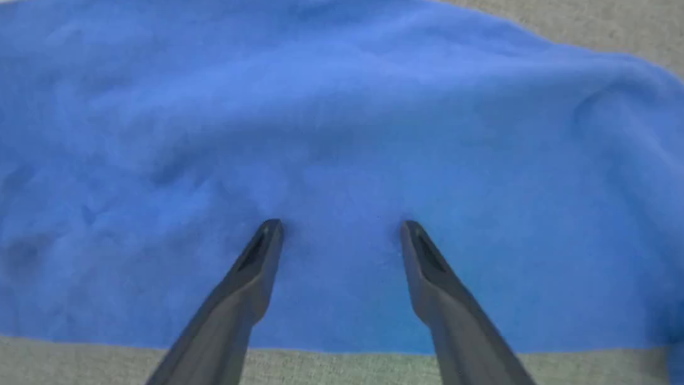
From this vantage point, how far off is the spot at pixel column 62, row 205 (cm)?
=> 10 cm.
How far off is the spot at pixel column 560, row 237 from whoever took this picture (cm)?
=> 12 cm.
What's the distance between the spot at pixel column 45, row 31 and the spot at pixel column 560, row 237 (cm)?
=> 20 cm.
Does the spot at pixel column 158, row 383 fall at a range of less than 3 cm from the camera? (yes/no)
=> No.
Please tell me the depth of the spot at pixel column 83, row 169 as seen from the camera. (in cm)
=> 10 cm.
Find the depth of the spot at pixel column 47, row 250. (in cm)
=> 10 cm.
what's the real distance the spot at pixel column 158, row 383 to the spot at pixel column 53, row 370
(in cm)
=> 10 cm.
